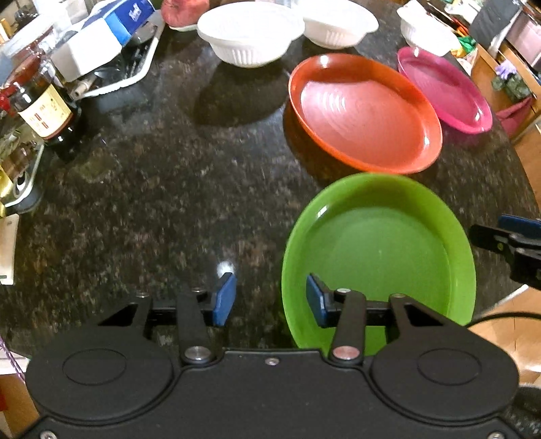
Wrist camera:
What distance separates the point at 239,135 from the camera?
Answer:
Close to 25.2 cm.
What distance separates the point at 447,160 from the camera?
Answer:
Close to 26.1 cm.
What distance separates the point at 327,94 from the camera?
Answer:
Close to 27.6 cm.
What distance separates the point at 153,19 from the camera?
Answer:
Close to 30.7 cm.
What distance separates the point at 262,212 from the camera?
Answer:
Close to 22.5 cm.
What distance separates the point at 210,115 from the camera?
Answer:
Close to 26.0 cm.
